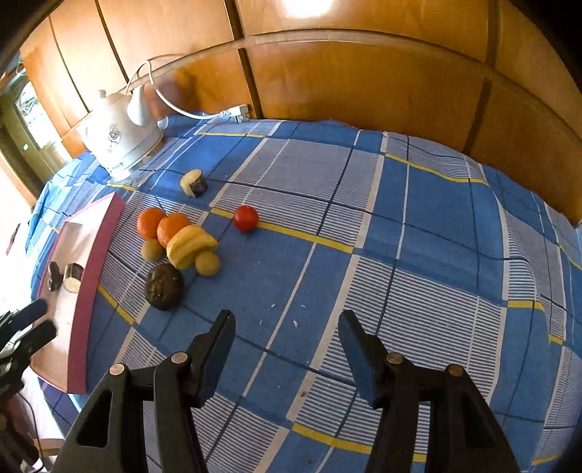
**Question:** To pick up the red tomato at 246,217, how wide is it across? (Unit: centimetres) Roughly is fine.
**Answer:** That'd be about 3 centimetres.

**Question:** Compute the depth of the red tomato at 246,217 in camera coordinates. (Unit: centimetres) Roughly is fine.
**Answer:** 21 centimetres.

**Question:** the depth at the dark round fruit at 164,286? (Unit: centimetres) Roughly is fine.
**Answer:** That's 18 centimetres.

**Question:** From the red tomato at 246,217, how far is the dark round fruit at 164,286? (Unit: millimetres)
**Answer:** It's about 101 millimetres.

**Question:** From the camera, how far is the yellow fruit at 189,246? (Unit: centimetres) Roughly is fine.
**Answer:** 19 centimetres from the camera.

